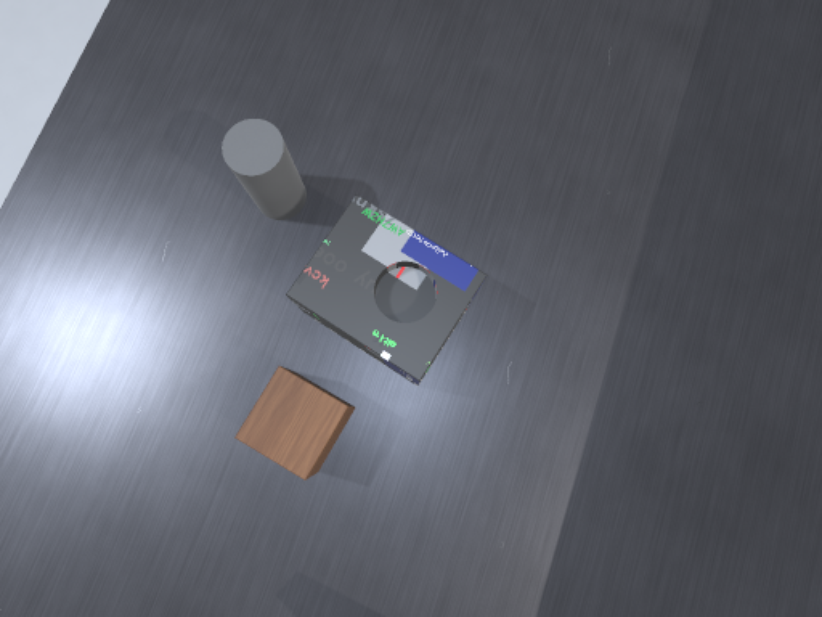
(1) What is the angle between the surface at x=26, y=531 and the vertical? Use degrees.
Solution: Approx. 90 degrees.
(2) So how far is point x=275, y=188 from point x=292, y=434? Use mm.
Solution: Approx. 124 mm.
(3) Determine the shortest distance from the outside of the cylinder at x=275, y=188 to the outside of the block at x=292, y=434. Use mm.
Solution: Approx. 90 mm.
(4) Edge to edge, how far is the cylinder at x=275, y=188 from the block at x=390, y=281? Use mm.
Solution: Approx. 36 mm.
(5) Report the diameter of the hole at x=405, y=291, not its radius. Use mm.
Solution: Approx. 31 mm.
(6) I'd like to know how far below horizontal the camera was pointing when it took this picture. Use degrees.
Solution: Approx. 79 degrees.
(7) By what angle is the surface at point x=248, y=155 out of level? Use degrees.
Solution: Approx. 0 degrees.
